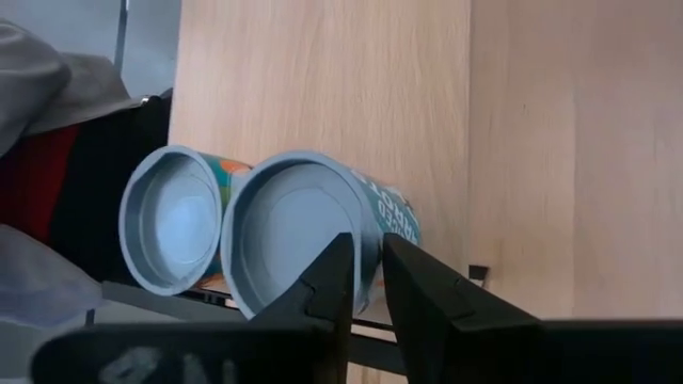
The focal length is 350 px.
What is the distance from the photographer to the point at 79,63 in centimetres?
60.1

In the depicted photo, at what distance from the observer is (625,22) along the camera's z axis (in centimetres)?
24.8

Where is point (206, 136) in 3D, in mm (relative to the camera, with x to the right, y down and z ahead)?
(-83, -35, 215)

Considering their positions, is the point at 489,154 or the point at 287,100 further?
the point at 489,154

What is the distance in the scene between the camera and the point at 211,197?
13.6 centimetres

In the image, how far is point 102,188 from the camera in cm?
53.9

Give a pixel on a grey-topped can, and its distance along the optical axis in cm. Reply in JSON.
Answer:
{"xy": [288, 230], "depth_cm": 11.4}

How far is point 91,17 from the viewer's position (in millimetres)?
1835

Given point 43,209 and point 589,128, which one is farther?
point 43,209

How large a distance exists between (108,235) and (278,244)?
53.7 centimetres

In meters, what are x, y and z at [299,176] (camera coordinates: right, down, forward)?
(-0.013, -0.005, 0.112)

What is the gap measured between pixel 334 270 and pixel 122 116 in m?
0.667

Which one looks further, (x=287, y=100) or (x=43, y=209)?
(x=43, y=209)

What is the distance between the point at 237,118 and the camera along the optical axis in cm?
20.5

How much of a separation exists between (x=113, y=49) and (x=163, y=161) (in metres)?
2.218

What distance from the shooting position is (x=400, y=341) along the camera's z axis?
3.45 inches

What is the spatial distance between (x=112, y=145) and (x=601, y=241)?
2.145 feet

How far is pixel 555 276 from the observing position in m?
0.252
